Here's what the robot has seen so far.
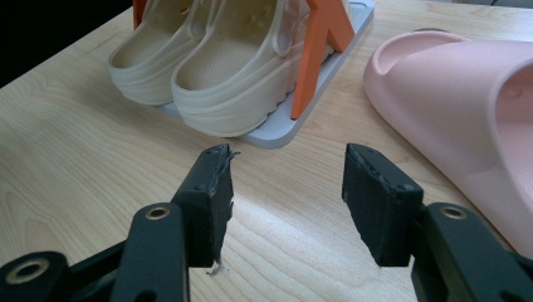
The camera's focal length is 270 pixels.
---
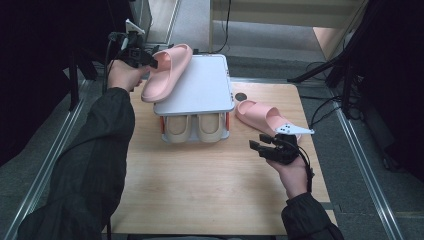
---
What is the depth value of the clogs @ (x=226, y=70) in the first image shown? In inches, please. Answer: ~10.5 inches
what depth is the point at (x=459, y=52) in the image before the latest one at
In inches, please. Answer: ~6.7 inches
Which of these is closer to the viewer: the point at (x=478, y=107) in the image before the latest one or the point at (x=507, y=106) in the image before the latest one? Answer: The point at (x=478, y=107) in the image before the latest one
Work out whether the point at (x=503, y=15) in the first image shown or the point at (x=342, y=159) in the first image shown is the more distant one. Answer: The point at (x=503, y=15) in the first image shown
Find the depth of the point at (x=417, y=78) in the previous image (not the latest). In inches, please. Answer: ~7.4 inches
